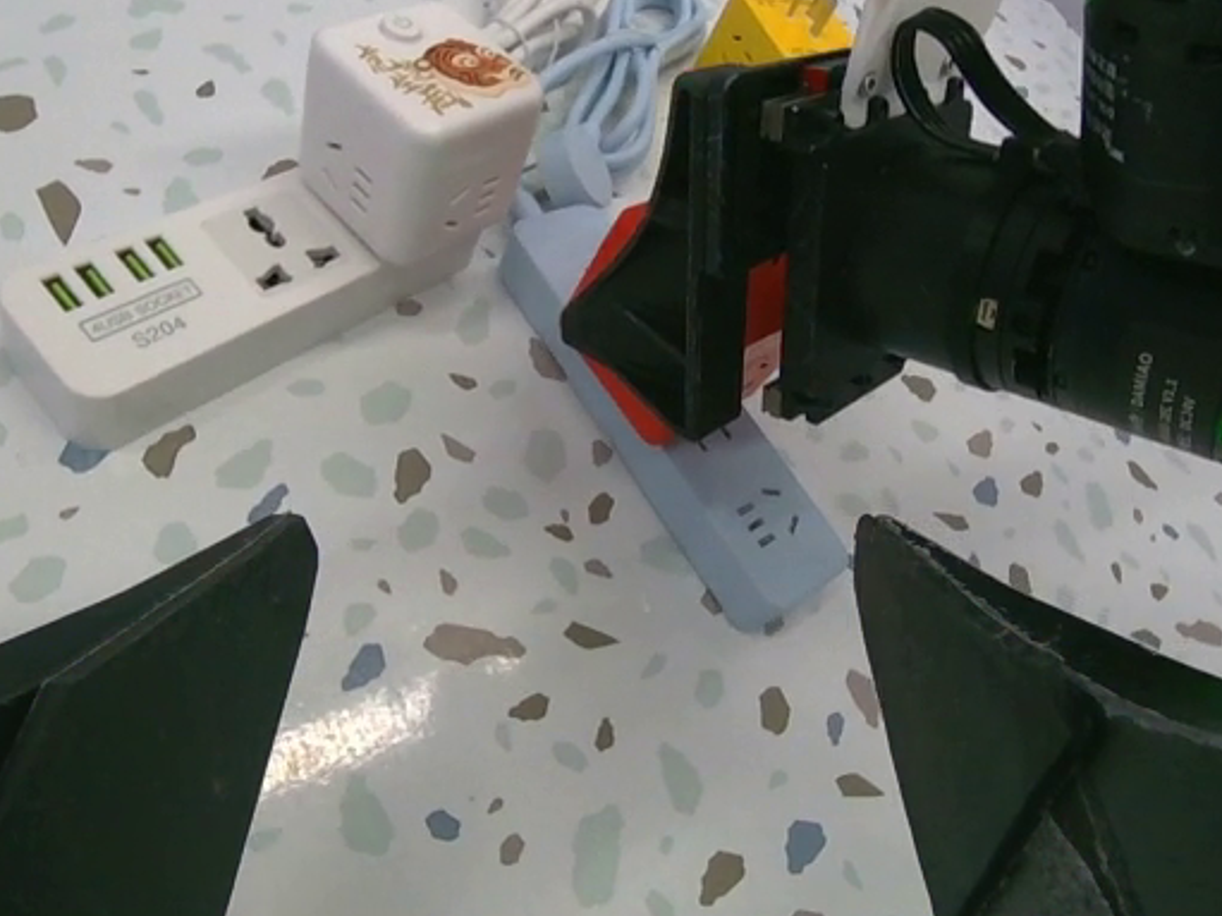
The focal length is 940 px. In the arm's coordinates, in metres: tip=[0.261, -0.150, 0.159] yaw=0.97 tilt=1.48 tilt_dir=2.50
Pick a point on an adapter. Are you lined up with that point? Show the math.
Adapter: pixel (422, 111)
Spot straight below the gripper: (398, 763)
Error right in the image ~ -0.033 m (as if seen from straight overhead; perspective puts the point's pixel right of the landing spot)
Error up in the image ~ 0.157 m
Image right, in the arm's axes = (cos(yaw), sin(yaw)) = (cos(0.97), sin(0.97)) = (0.565, 0.825)
Image up, in the arm's axes = (-sin(yaw), cos(yaw)) = (-0.825, 0.565)
Move = error right * image right + error up * image up = -0.033 * (0.565, 0.825) + 0.157 * (-0.825, 0.565) = (-0.148, 0.061) m
Goal = tip + move = (0.261, -0.150) + (-0.148, 0.061) = (0.113, -0.089) m
Length of the move = sqrt((-0.148)**2 + 0.061**2) = 0.160 m
Lined up (within 0.02 m)? 0.160 >= 0.02, so no
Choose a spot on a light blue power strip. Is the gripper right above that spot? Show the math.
Light blue power strip: pixel (725, 493)
Spot straight below the gripper: (398, 763)
Error right in the image ~ 0.096 m
Error up in the image ~ 0.092 m
Image right, in the arm's axes = (cos(yaw), sin(yaw)) = (cos(0.97), sin(0.97)) = (0.565, 0.825)
Image up, in the arm's axes = (-sin(yaw), cos(yaw)) = (-0.825, 0.565)
Move = error right * image right + error up * image up = 0.096 * (0.565, 0.825) + 0.092 * (-0.825, 0.565) = (-0.022, 0.131) m
Goal = tip + move = (0.261, -0.150) + (-0.022, 0.131) = (0.239, -0.019) m
Length of the move = sqrt((-0.022)**2 + 0.131**2) = 0.133 m
Lined up (within 0.02 m)? 0.133 >= 0.02, so no
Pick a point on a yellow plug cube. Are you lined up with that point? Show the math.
Yellow plug cube: pixel (768, 25)
Spot straight below the gripper: (398, 763)
Error right in the image ~ 0.118 m
Error up in the image ~ 0.333 m
Image right, in the arm's axes = (cos(yaw), sin(yaw)) = (cos(0.97), sin(0.97)) = (0.565, 0.825)
Image up, in the arm's axes = (-sin(yaw), cos(yaw)) = (-0.825, 0.565)
Move = error right * image right + error up * image up = 0.118 * (0.565, 0.825) + 0.333 * (-0.825, 0.565) = (-0.208, 0.285) m
Goal = tip + move = (0.261, -0.150) + (-0.208, 0.285) = (0.053, 0.135) m
Length of the move = sqrt((-0.208)**2 + 0.285**2) = 0.353 m
Lined up (within 0.02 m)? 0.353 >= 0.02, so no
